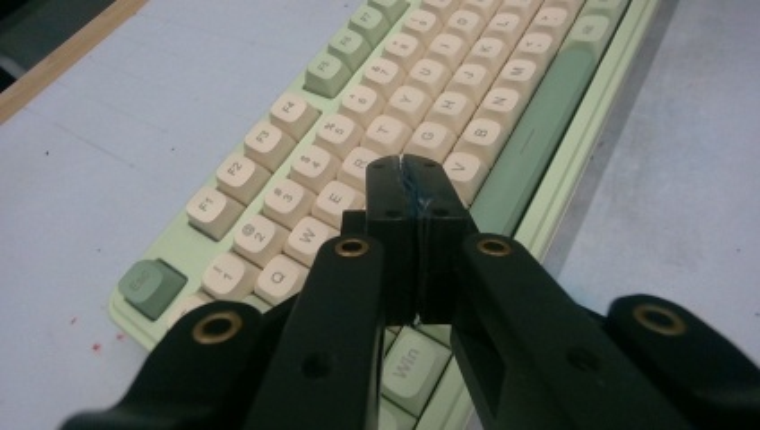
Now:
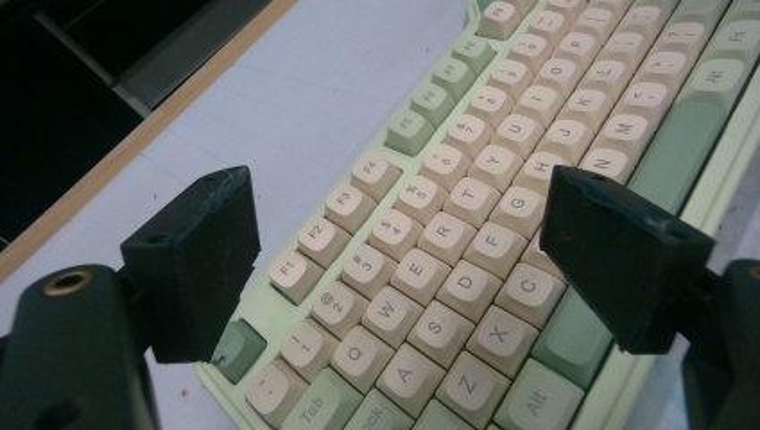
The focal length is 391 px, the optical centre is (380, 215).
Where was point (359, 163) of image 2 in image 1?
[278, 103]
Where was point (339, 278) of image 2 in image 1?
[260, 212]
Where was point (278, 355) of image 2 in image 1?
[200, 287]
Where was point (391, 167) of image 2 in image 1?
[310, 108]
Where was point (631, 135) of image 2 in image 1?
[523, 76]
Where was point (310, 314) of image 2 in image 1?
[232, 247]
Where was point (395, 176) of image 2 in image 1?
[314, 117]
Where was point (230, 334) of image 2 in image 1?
[146, 271]
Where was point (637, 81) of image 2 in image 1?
[529, 32]
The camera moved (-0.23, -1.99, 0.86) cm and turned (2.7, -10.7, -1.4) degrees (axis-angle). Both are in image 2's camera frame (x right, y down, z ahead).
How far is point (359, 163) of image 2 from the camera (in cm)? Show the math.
Match in image 1: (278, 103)
Lens distortion: small
With the camera's turn undone = (278, 103) rotated by (-2.7, 10.7, 1.4) degrees = (356, 124)
Shift in y = 124 - 163 = -39 px
Pixels from centre = 124 - 215 = -91 px
Depth = (focal length * move down - pixels from centre * move ahead) / shift = (391 * (-1.99) - (-91) * 0.86) / (-39) = (-778.09 - (-78.26)) / (-39) = -699.83 / (-39) = 17.9 cm
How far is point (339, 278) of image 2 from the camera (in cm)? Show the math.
Match in image 1: (260, 212)
Lens distortion: small
With the camera's turn undone = (260, 212) rotated by (-2.7, 10.7, 1.4) degrees = (336, 228)
Shift in y = 228 - 278 = -50 px
Pixels from centre = 228 - 215 = 13 px
Depth = (focal length * move down - pixels from centre * move ahead) / shift = (391 * (-1.99) - 13 * 0.86) / (-50) = (-778.09 - 11.18) / (-50) = -789.27 / (-50) = 15.8 cm
